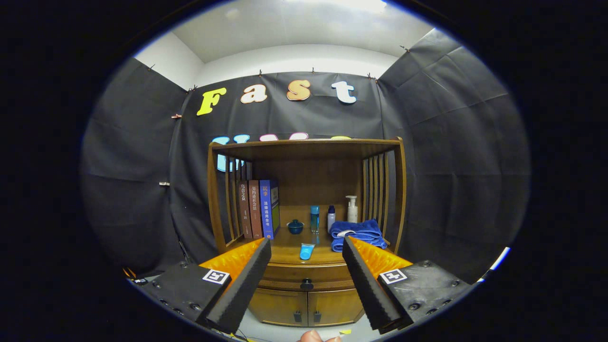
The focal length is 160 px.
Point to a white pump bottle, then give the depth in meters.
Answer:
(351,209), 0.625 meters

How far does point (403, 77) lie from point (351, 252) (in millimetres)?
1402

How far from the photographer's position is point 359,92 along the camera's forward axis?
3.711 ft

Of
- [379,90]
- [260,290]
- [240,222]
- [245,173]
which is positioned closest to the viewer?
[260,290]

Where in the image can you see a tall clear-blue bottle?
[315,218]

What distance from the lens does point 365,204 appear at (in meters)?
0.678

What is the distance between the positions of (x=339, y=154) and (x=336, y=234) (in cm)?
32.6

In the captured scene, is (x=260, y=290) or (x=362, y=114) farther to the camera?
(x=362, y=114)

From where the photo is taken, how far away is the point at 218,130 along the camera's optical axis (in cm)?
105.0

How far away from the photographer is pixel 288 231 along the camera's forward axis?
656mm

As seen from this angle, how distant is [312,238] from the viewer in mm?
571

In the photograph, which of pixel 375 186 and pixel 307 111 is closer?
pixel 375 186

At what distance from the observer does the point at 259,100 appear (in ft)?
3.626

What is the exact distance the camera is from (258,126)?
108.0 centimetres

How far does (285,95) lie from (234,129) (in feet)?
1.746

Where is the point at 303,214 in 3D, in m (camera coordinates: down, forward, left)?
(0.200, 0.713, 0.021)

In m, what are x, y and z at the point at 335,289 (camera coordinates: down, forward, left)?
(0.398, 0.356, -0.086)

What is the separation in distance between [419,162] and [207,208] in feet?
5.091

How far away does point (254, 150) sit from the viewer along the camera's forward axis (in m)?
0.453
